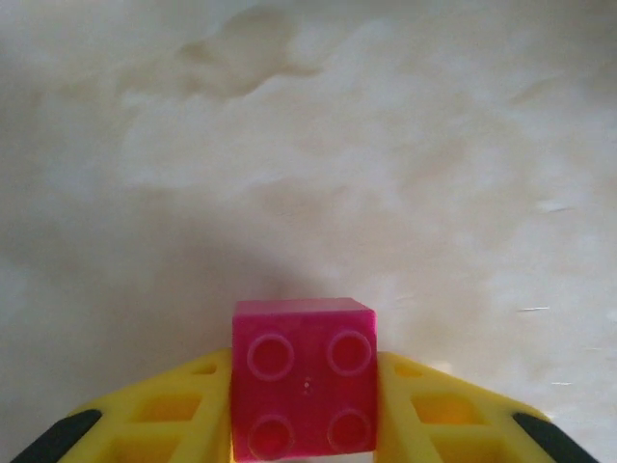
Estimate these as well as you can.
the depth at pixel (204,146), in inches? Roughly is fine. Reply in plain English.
Pixel (204,146) sits about 5 inches away.
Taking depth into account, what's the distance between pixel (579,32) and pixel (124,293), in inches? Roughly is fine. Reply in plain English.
It comes to 8 inches.
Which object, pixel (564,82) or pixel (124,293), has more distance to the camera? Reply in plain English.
Pixel (564,82) is further away.
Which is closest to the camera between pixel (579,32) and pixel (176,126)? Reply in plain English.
The nearer one is pixel (176,126).
